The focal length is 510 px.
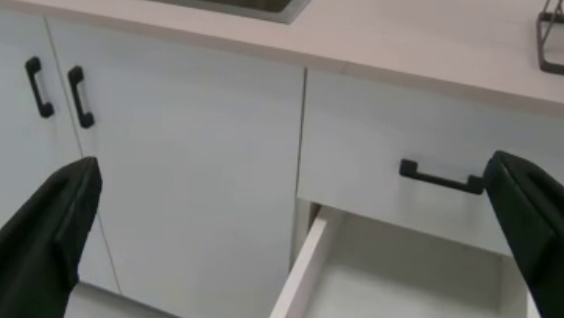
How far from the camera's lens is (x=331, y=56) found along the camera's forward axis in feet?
1.971

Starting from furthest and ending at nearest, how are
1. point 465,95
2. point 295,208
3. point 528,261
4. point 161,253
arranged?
point 161,253 → point 295,208 → point 465,95 → point 528,261

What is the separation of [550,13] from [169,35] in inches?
19.59

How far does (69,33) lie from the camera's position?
2.377 ft

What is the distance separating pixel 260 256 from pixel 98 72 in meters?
0.387

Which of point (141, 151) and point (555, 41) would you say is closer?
point (555, 41)

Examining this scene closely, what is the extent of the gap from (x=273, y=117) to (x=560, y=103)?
0.331 meters

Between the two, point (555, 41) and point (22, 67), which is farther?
point (22, 67)

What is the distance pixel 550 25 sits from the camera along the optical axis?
0.682m

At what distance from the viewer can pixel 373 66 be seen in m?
0.588

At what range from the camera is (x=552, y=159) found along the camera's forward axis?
59.3 centimetres

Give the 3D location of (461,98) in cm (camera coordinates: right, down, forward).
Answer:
(20.0, -6.6, 58.4)

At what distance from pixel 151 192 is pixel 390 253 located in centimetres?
42.8

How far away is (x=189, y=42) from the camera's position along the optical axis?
25.54 inches

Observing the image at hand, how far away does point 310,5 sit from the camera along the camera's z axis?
0.728 metres

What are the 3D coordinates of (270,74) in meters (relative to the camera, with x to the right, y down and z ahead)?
(-0.015, -0.105, 0.650)

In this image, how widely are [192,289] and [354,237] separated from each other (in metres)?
0.333

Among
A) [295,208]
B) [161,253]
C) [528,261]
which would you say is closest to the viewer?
[528,261]

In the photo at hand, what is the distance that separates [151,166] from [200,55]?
0.233 m

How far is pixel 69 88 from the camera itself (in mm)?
786

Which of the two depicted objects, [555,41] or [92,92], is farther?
[92,92]

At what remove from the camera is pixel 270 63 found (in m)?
0.641

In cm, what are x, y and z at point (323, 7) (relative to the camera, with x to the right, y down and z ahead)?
(5.6, -20.7, 72.4)
